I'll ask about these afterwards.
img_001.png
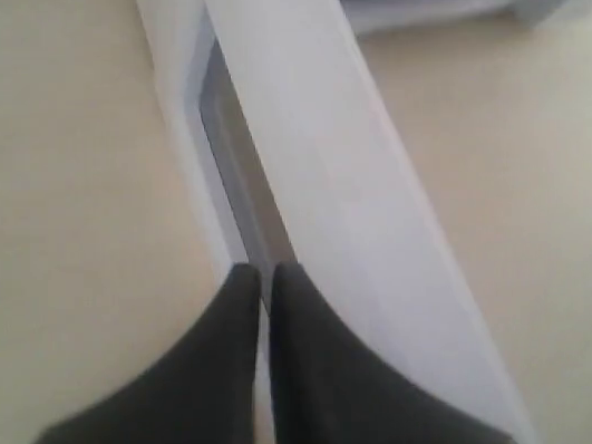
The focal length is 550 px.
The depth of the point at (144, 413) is 6.4 cm.
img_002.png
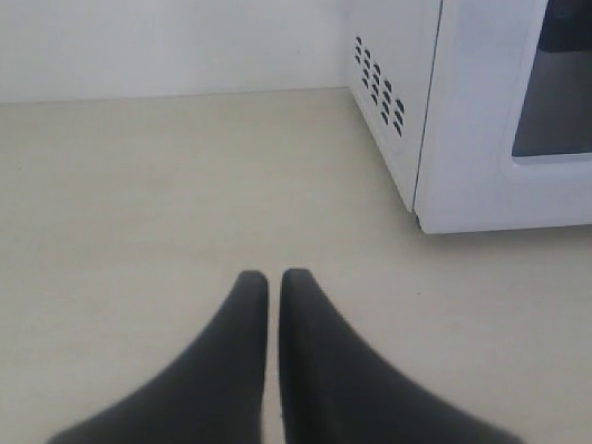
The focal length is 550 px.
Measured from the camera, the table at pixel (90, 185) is 36.6 cm away.
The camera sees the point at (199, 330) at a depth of 26.1 cm.
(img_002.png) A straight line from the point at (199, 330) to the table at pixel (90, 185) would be 15.9 cm long.
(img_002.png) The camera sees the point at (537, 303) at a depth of 27.2 cm.
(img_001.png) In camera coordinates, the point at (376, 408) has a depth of 6.6 cm.
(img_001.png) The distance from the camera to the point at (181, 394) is 6.9 cm.
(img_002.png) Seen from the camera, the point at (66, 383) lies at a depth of 24.0 cm.
